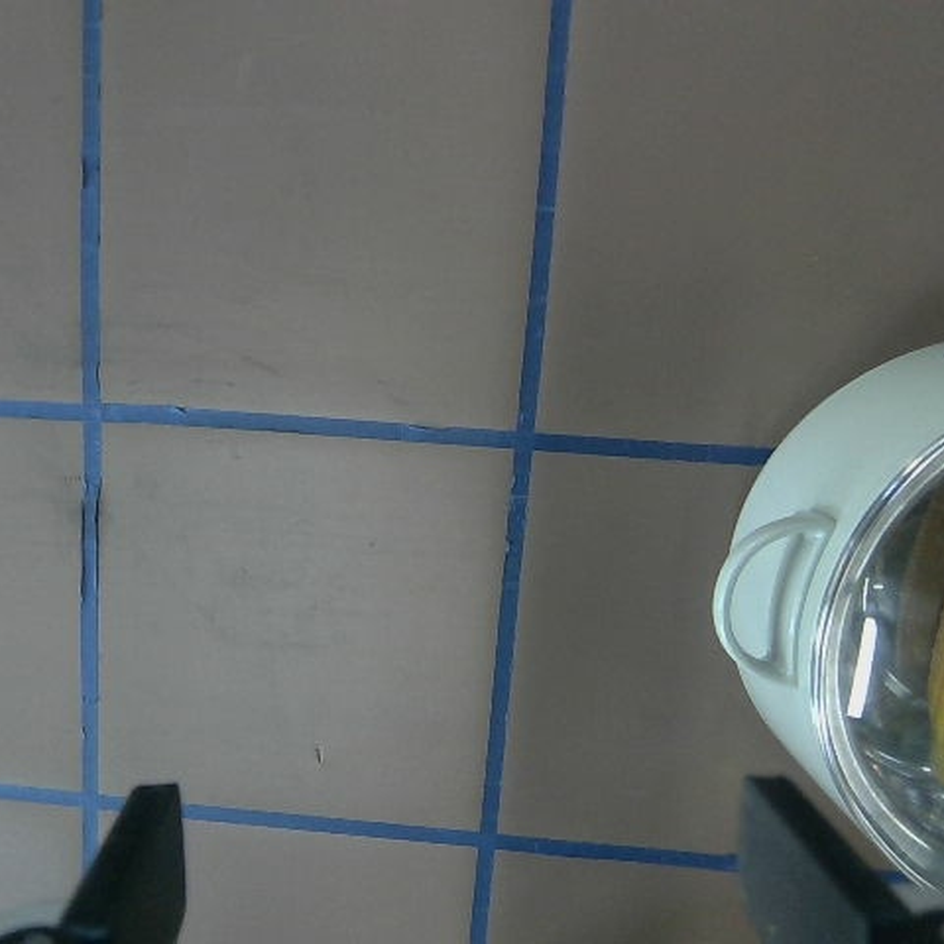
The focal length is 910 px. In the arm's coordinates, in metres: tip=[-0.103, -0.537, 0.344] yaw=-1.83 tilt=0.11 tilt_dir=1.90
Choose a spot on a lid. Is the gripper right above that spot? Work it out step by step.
Lid: at (909, 677)
Where the gripper would land: (460, 477)
Offset right in the image ~ 0.218 m
Offset up in the image ~ -0.087 m
Image right, in the arm's axes = (cos(yaw), sin(yaw)) = (cos(-1.83), sin(-1.83)) = (-0.256, -0.967)
Image up, in the arm's axes = (-sin(yaw), cos(yaw)) = (0.967, -0.256)
Move = offset right * image right + offset up * image up = 0.218 * (-0.256, -0.967) + (-0.087) * (0.967, -0.256) = (-0.140, -0.189) m
Target = tip + move = (-0.103, -0.537) + (-0.140, -0.189) = (-0.243, -0.726) m
Length of the move = sqrt((-0.140)**2 + (-0.189)**2) = 0.235 m
Lined up (within 0.02 m)? 0.235 >= 0.02, so no
